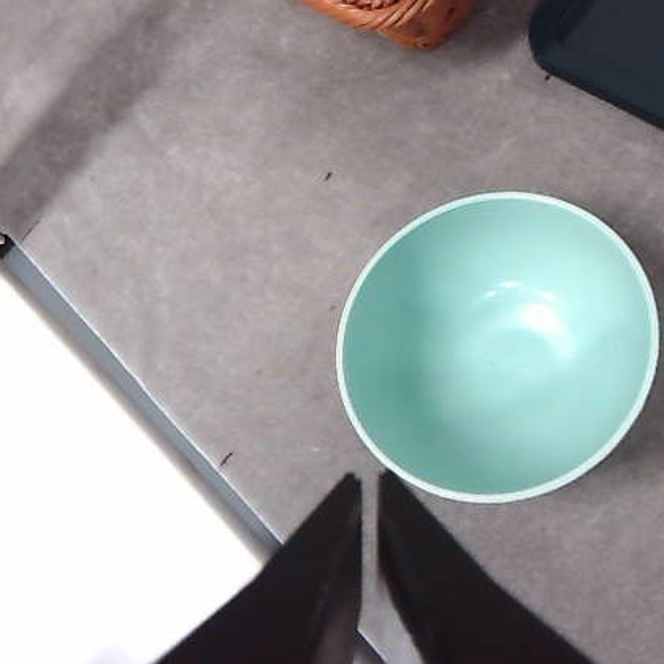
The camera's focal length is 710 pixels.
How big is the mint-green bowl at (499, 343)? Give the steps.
True size ≈ 12.1 cm
Edges: (336, 347), (658, 347)
Size in the image = 658 - 336 = 322 px
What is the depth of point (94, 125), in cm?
46.8
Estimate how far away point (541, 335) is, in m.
0.314
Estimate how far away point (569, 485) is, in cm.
29.0
